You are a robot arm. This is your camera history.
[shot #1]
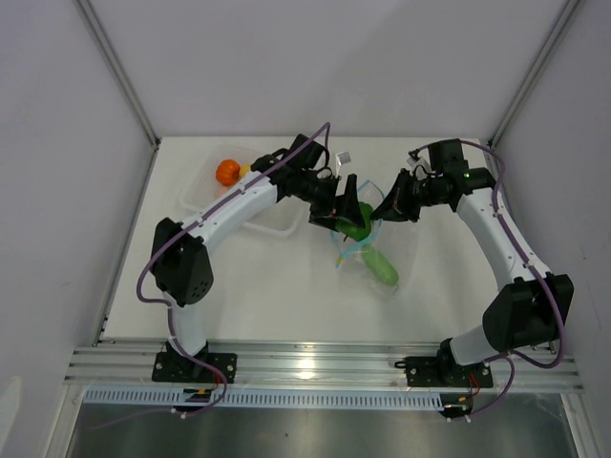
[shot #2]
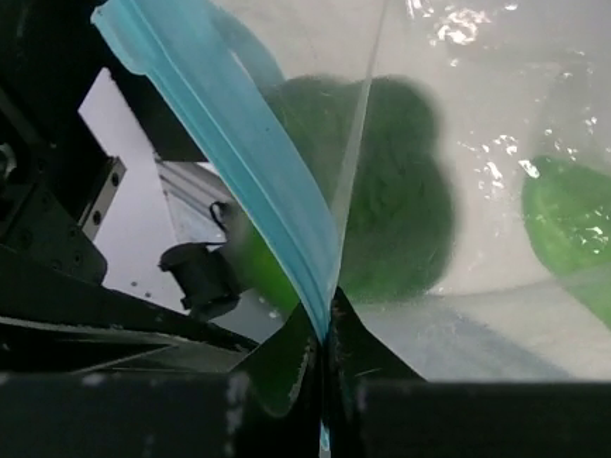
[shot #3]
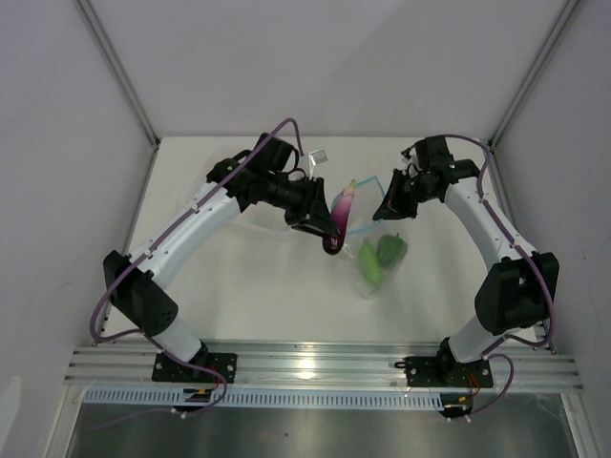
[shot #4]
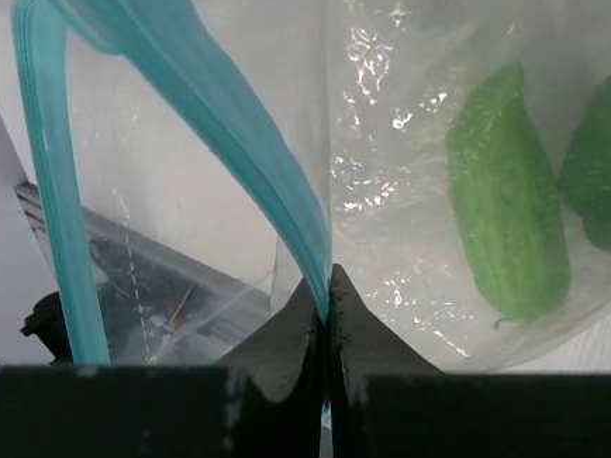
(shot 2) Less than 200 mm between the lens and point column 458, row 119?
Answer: No.
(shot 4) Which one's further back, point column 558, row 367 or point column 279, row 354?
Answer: Point column 558, row 367.
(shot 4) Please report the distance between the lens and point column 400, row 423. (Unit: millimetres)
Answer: Approximately 35 mm.
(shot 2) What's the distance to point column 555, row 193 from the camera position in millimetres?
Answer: Approximately 338 mm.
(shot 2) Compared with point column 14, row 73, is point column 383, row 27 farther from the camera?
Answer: Yes.
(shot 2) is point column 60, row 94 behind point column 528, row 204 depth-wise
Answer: No.
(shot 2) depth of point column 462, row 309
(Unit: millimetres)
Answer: Approximately 373 mm.
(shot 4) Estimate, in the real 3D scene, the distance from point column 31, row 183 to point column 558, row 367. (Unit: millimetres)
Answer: Approximately 590 mm.
